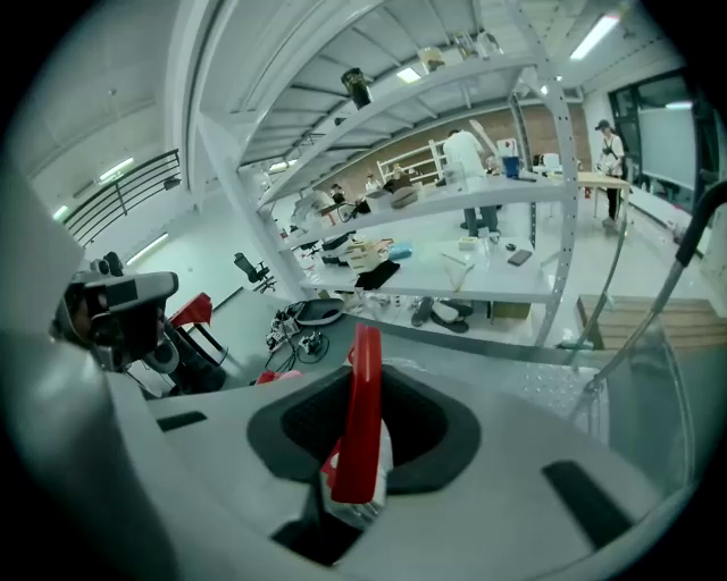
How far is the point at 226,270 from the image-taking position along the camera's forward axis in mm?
4061

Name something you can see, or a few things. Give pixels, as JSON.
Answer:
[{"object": "red handle", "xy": [364, 407]}]

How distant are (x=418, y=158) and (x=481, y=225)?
11.298 feet

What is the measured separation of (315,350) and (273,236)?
3.703 ft

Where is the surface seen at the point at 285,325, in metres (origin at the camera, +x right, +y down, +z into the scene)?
(-0.716, 0.362, 1.418)

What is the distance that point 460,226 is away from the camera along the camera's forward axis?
284.2cm

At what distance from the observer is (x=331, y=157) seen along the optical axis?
93.6cm

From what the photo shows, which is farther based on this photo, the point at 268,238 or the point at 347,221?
the point at 268,238

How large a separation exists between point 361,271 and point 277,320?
103.6cm

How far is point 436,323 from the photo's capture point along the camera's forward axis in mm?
1158

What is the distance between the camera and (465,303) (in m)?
1.131

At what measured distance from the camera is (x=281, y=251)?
1.583 metres

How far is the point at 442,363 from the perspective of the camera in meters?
0.629

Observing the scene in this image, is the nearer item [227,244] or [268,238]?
[268,238]

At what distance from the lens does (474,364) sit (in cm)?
56.1

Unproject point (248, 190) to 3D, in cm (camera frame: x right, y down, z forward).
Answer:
(-108.4, -86.8, 127.2)

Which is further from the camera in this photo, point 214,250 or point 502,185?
point 214,250

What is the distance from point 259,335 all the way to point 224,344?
80.8 cm
